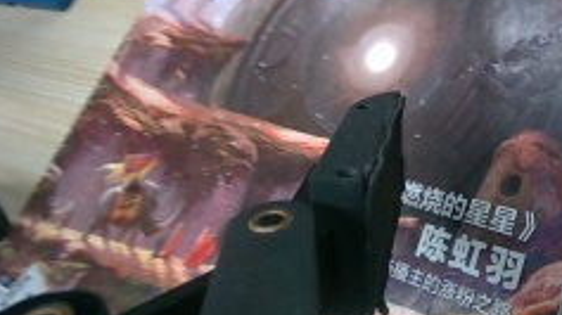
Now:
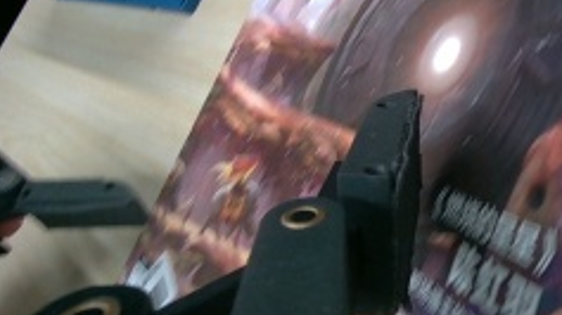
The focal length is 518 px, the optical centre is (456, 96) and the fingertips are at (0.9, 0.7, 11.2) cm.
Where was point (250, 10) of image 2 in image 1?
[143, 6]
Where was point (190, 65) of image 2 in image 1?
[63, 64]
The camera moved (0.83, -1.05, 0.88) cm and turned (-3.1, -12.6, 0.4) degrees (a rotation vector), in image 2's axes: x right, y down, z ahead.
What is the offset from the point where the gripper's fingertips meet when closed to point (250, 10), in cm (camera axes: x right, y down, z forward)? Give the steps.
In image 1: (143, 6)
Lens distortion: small
Corrected for the turn = (143, 6) rotated by (3.1, 12.6, -0.4) degrees = (279, -11)
Parallax in x = 279 - 250 = 29 px
Pixels from centre = 279 - 456 = -177 px
Depth = (focal length · move right - pixels from centre · move ahead) / parallax = (518 · 0.83 - (-177) · 0.88) / 29 = (429.94 - (-155.76)) / 29 = 585.7 / 29 = 20.2 cm
Right of the camera = (x - centre x) · depth / focal length = (250 - 456) · 20.2 / 518 = -8.0 cm
Down from the camera = (y - centre y) · depth / focal length = (10 - 96) · 20.2 / 518 = -3.4 cm
Offset = (right, down, depth) - fingertips = (-8.0, -3.4, 20.2) - (0.9, 0.7, 11.2) = (-8.9, -4.1, 9.0) cm
Is that point where the fingertips would close? no
